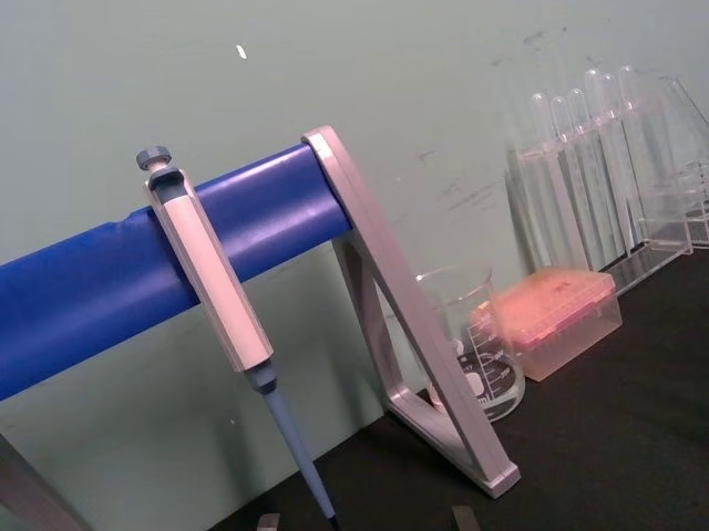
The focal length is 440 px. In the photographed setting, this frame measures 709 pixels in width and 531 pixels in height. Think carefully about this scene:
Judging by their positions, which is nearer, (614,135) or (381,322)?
(381,322)

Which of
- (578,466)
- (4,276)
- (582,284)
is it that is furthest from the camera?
(582,284)

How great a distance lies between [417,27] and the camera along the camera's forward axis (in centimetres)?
49.5

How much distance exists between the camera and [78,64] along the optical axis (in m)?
0.385

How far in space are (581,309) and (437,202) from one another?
196 millimetres

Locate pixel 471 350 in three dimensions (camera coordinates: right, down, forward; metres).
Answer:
(0.108, 0.085, 0.408)

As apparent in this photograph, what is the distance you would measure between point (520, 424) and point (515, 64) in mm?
425

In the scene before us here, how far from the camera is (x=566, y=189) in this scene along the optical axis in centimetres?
56.6

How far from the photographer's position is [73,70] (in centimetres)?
38.4

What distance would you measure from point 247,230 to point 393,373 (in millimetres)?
268

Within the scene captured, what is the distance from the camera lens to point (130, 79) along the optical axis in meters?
0.400

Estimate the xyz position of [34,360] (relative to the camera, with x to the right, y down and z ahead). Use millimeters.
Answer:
(-168, 53, 226)

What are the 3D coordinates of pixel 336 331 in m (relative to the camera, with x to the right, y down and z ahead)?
(-0.022, 0.080, 0.483)

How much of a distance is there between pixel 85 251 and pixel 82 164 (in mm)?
203

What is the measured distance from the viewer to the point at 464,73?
0.521 metres

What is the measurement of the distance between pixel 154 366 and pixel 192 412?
2.42 inches

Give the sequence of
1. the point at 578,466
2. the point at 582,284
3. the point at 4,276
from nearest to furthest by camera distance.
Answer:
the point at 4,276 → the point at 578,466 → the point at 582,284

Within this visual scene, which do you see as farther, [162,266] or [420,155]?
[420,155]

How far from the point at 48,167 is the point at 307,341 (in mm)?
293

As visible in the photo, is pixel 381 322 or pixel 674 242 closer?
pixel 381 322

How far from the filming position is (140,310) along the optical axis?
244 mm

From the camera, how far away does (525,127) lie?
0.560 metres

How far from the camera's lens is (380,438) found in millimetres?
458
